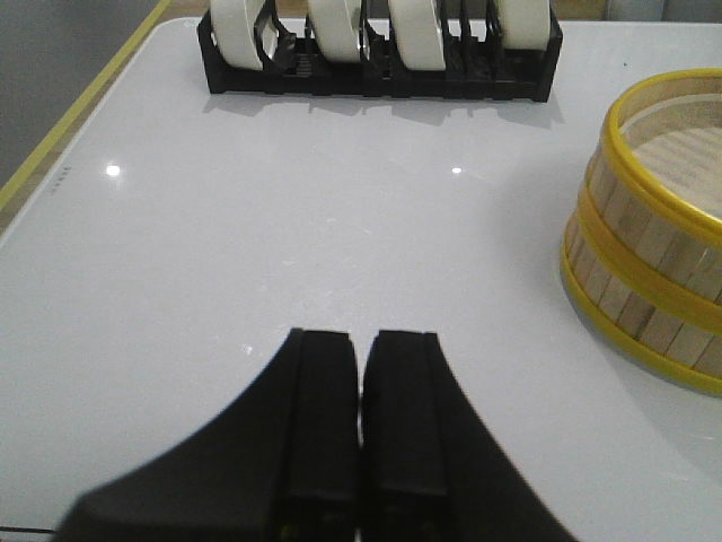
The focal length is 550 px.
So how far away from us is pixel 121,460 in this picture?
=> Estimated at 0.347 m.
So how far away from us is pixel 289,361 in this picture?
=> Estimated at 0.098 m.
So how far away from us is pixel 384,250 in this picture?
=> Estimated at 0.477 m.
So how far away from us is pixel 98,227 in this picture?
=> Estimated at 0.500 m.
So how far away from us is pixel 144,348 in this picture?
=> Estimated at 0.406 m.
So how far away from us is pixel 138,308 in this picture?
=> Estimated at 0.433 m.
